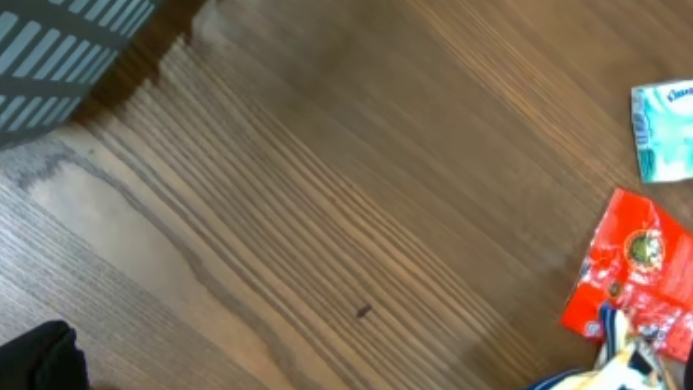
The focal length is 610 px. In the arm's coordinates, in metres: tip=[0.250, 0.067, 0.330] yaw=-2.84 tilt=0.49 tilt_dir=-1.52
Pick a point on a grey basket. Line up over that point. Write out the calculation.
Grey basket: pixel (69, 8)
Going straight down, the gripper lands at: (324, 192)
Error right in the image ≈ -0.112 m
Error up in the image ≈ 0.089 m
Image right, in the arm's axes = (cos(yaw), sin(yaw)) = (cos(-2.84), sin(-2.84)) = (-0.955, -0.297)
Image up, in the arm's axes = (-sin(yaw), cos(yaw)) = (0.297, -0.955)
Move = error right × image right + error up × image up = -0.112 × (-0.955, -0.297) + 0.089 × (0.297, -0.955) = (0.133, -0.052) m
Goal = tip + move = (0.250, 0.067) + (0.133, -0.052) = (0.383, 0.015) m
Length of the move = √(0.133² + (-0.052)²) = 0.143 m
Lined up to begin with (within 0.02 m)? 0.143 ≥ 0.02, so no
